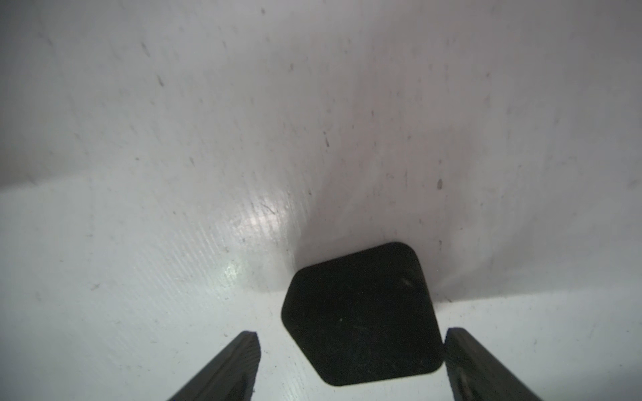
Aligning the claw with the black brooch box at (361, 312) in the gripper's frame takes 1 cm to the right and 2 cm up.
